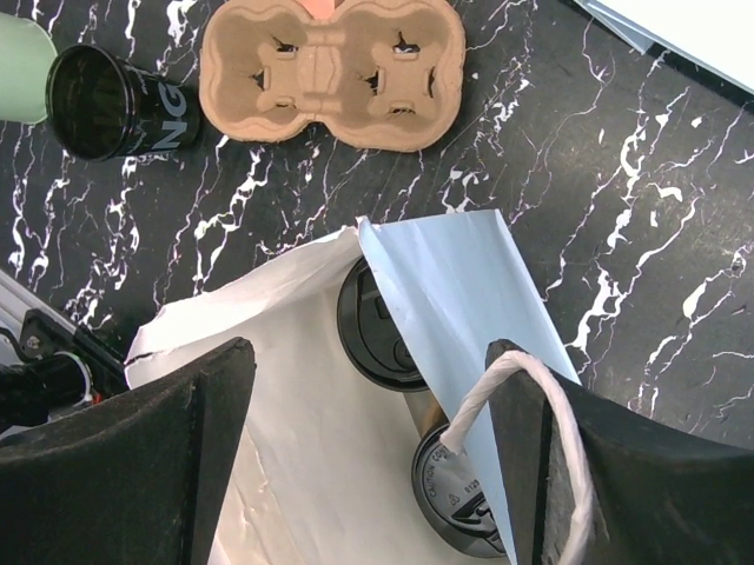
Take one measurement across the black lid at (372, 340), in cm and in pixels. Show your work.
Physical size ≈ 7.1 cm
Edges: (344, 282), (397, 391)
Size in pixels = √((397 − 344)² + (391 − 282)²) = 121 px
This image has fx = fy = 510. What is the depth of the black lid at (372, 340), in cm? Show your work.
Depth = focal length × physical size / size in pixels = 510 × 7.1 / 121 = 29.9 cm
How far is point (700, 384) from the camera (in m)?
0.366
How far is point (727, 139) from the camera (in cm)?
33.4
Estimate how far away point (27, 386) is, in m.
0.503
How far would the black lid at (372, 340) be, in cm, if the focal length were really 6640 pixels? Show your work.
Depth = focal length × physical size / size in pixels = 6640 × 7.1 / 121 = 389.6 cm
